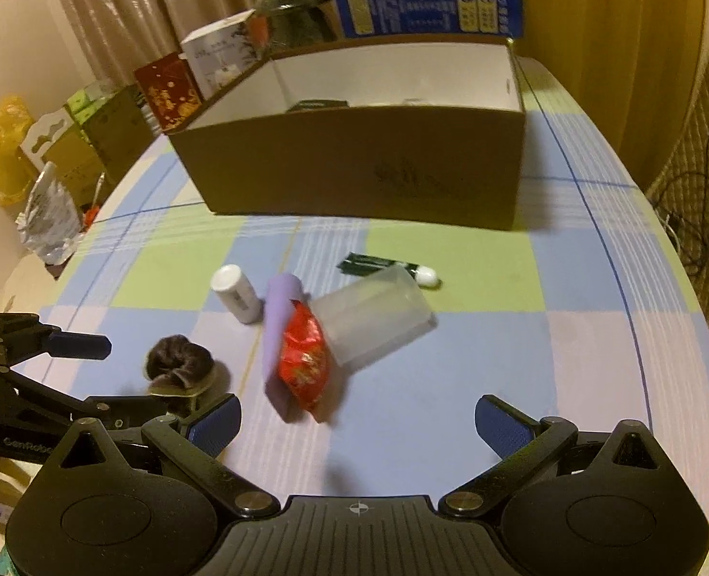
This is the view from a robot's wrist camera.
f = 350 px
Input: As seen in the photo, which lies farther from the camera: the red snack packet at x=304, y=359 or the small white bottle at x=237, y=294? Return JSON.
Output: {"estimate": "small white bottle"}
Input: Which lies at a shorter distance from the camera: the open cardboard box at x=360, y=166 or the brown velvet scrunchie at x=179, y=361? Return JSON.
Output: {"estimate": "brown velvet scrunchie"}
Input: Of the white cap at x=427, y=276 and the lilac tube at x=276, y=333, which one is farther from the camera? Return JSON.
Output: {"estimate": "white cap"}
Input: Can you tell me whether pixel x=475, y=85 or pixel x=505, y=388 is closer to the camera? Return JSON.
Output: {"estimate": "pixel x=505, y=388"}
